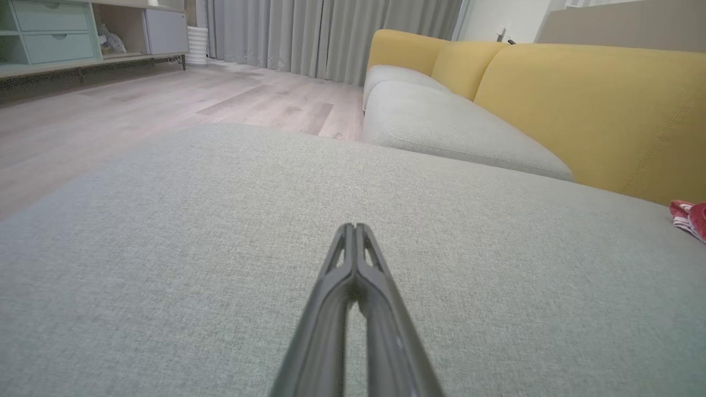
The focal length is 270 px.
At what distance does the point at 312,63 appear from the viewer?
11.018 ft

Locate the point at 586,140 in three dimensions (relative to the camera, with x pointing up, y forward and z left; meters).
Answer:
(0.200, 0.750, -0.669)

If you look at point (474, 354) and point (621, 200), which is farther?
point (621, 200)

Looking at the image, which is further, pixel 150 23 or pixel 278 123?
pixel 150 23

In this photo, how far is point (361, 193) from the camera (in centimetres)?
29.4

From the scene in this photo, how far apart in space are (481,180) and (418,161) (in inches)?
3.73

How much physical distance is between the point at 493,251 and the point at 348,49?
363.2 cm

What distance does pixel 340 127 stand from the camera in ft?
5.890

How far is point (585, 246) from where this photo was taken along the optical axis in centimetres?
27.7

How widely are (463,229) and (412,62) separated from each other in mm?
2770

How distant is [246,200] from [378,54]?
2.889m

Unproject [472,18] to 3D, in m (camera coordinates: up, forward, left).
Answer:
(1.921, 2.623, -1.189)

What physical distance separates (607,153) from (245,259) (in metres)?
0.908

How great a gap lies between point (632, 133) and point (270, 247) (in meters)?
0.882

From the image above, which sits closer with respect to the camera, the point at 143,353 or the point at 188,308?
the point at 143,353

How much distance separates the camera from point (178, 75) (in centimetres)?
225.1

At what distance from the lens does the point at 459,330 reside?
18.1cm

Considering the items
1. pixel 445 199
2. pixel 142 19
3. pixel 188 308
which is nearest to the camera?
pixel 188 308

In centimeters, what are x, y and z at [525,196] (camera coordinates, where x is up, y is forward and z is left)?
(1.9, 35.7, -23.1)

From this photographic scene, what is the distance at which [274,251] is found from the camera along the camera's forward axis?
0.686 feet

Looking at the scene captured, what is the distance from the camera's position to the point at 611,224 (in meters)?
0.333

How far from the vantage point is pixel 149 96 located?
5.453ft

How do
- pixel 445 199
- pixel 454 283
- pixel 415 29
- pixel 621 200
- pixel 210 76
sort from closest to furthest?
pixel 454 283
pixel 445 199
pixel 621 200
pixel 210 76
pixel 415 29
